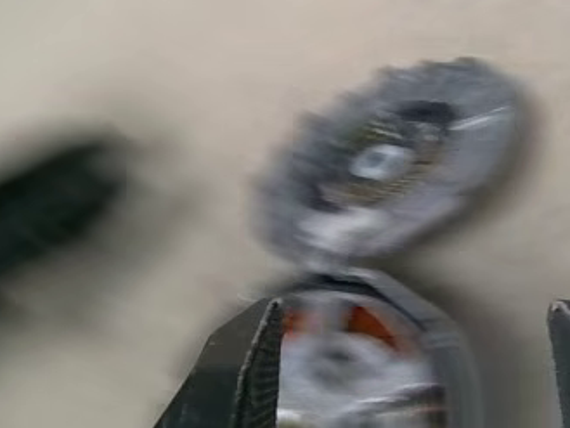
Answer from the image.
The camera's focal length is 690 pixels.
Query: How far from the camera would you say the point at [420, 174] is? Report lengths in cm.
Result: About 18.3 cm.
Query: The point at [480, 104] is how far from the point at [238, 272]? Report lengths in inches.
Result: About 3.4 in.
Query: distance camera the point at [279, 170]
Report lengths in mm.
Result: About 213 mm.
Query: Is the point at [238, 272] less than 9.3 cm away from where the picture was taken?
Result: No.
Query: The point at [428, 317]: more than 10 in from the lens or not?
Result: No.
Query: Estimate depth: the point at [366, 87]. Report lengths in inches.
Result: About 8.9 in.
